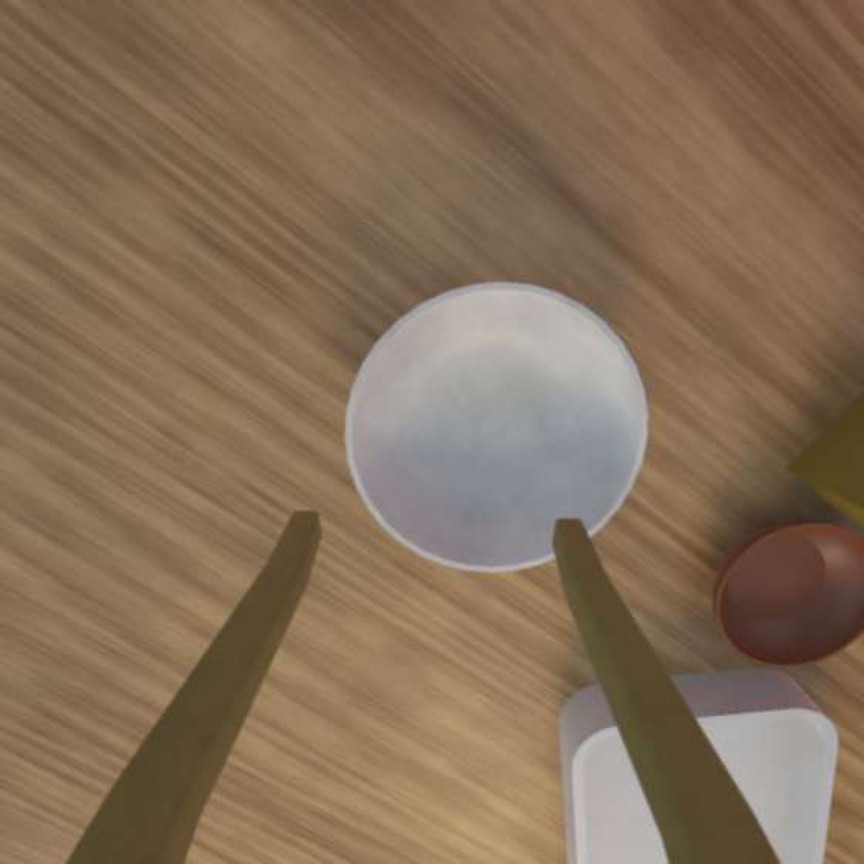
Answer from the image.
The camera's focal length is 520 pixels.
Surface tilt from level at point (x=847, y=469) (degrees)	90 degrees
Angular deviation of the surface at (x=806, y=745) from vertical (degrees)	0 degrees
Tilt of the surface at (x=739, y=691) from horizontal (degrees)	90 degrees
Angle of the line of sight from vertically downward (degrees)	17 degrees
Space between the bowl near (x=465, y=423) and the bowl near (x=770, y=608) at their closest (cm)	7.9 centimeters
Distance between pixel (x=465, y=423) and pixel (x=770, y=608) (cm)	21.0 centimeters
